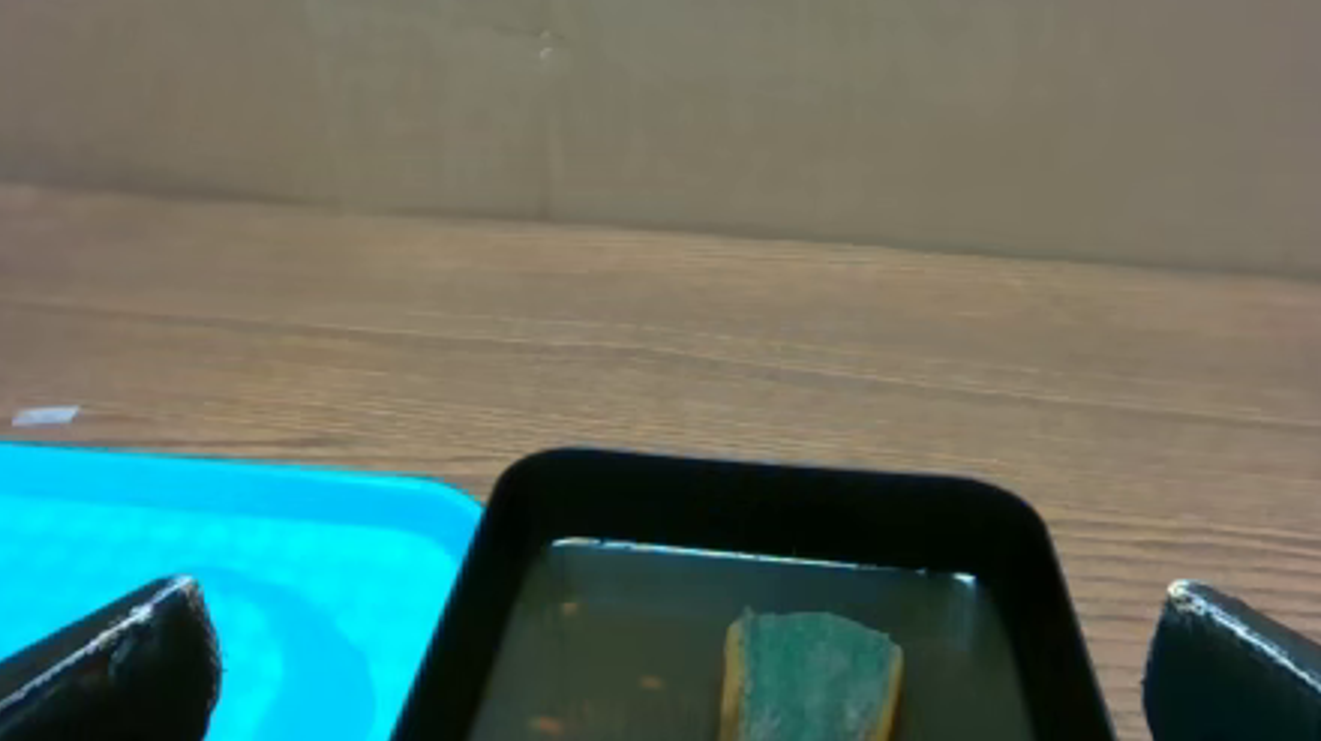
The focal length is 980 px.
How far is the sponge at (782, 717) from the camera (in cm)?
26.1
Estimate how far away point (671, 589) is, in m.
0.345
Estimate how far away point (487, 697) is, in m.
0.302
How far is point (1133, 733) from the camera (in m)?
0.297
